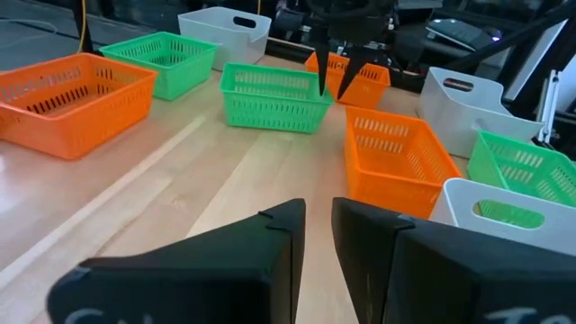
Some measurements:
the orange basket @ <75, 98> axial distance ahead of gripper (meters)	0.296
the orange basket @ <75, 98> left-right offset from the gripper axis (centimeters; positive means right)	-30.1
